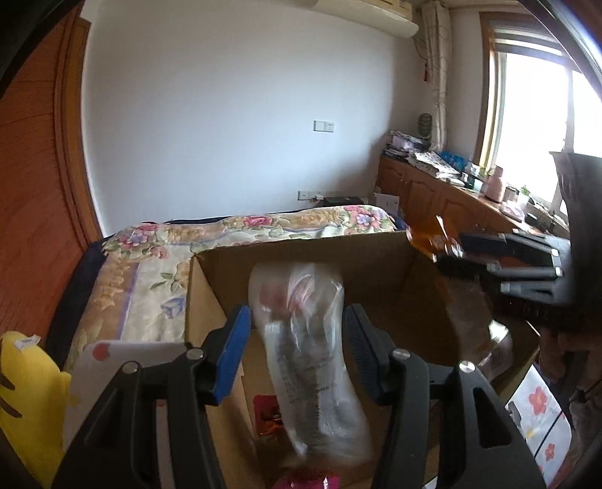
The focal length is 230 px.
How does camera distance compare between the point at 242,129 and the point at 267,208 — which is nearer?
the point at 242,129

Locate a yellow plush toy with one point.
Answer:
[26, 395]

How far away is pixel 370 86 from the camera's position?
1524 mm

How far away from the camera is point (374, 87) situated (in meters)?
1.536

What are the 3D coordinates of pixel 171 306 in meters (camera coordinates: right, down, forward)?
(-0.384, 0.169, 0.608)

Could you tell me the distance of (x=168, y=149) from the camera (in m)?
1.387

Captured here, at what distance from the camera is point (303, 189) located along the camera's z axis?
1920mm

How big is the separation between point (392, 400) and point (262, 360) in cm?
21.9

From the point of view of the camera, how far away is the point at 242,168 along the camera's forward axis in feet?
5.478

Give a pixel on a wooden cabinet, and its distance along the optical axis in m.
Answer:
(432, 192), 1.431 m

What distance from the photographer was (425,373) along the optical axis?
0.200 ft

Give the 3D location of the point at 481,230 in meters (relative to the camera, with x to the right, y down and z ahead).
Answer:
(1.103, -0.121, 1.085)

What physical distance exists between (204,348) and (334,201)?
1940mm

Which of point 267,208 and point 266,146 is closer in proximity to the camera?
point 266,146

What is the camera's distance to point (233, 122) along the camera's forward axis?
1444 mm

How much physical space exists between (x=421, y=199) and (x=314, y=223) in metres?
1.011

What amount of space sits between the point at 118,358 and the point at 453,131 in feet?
7.431

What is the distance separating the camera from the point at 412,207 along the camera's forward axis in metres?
1.668

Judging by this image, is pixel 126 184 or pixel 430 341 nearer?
pixel 430 341

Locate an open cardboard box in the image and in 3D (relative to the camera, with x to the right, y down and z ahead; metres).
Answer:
[225, 286], at (-0.080, 0.039, 0.242)

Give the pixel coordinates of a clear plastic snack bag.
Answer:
[304, 338]
